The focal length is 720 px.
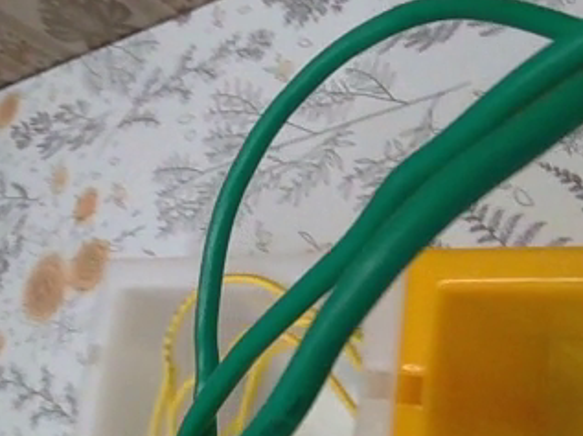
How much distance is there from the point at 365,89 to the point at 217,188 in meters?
0.085

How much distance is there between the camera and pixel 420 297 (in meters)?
0.183

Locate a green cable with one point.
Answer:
(457, 142)

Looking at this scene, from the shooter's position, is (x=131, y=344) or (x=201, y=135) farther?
(x=201, y=135)

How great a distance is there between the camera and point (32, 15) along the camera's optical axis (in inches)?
16.38

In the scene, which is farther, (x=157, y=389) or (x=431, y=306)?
(x=157, y=389)

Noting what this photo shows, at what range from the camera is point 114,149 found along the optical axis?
1.332ft

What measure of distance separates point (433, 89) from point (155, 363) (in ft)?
0.496

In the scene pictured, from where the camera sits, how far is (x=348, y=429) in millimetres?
270

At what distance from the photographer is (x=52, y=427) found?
371 mm

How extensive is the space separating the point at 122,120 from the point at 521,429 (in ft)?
0.924

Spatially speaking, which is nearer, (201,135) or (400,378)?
(400,378)

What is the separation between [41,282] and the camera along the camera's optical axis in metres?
0.413

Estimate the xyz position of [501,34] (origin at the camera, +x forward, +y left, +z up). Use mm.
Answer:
(282, -78, 69)

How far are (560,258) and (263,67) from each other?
0.216 metres

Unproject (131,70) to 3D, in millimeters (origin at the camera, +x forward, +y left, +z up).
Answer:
(418, 95, 87)

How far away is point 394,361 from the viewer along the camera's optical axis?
182 mm

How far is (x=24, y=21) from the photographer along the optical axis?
0.423 meters
